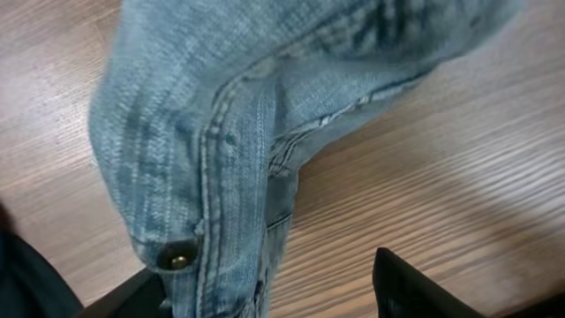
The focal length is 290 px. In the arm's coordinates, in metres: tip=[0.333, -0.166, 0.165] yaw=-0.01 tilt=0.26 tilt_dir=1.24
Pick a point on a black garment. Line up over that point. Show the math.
Black garment: at (38, 296)
Going straight down, the gripper lands at: (266, 157)
Error right in the image ≈ -0.215 m
Error up in the image ≈ -0.130 m
Image right, in the arm's axes = (cos(yaw), sin(yaw)) = (cos(-0.01), sin(-0.01)) = (1.000, -0.010)
Image up, in the arm's axes = (-sin(yaw), cos(yaw)) = (0.010, 1.000)
Move = error right × image right + error up × image up = -0.215 × (1.000, -0.010) + (-0.130) × (0.010, 1.000) = (-0.216, -0.128) m
Goal = tip + move = (0.333, -0.166) + (-0.216, -0.128) = (0.117, -0.294) m
Distance to move = √((-0.216)² + (-0.128)²) = 0.251 m
Lined up to begin with (within 0.02 m)? 0.251 ≥ 0.02, so no
